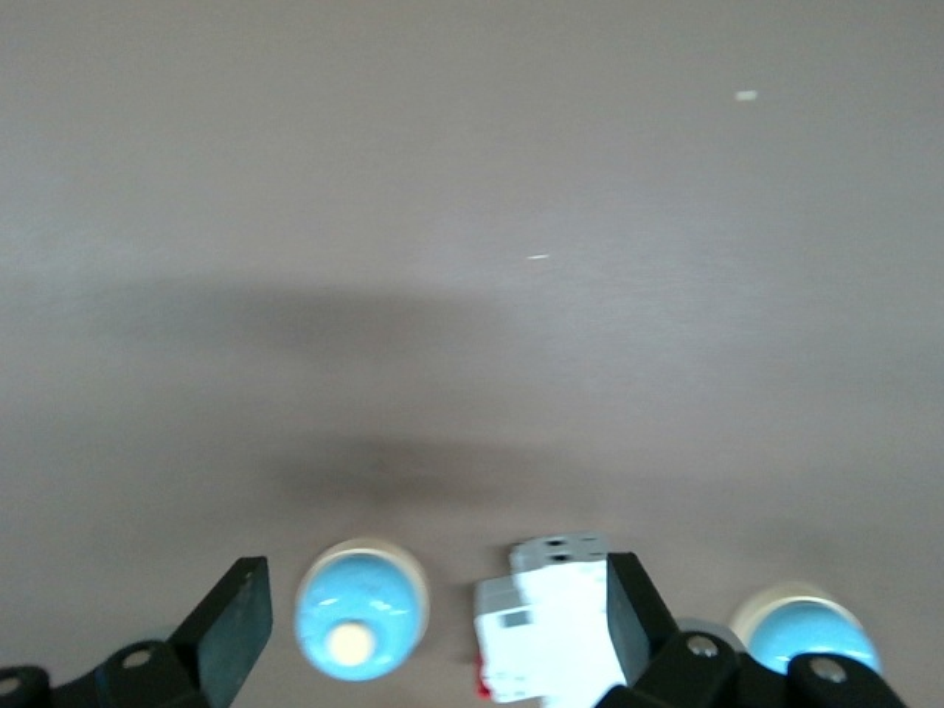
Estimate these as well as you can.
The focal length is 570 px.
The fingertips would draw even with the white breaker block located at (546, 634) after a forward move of 9.0 cm.
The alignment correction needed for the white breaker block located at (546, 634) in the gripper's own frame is 4.4 cm right and 8.0 cm down.
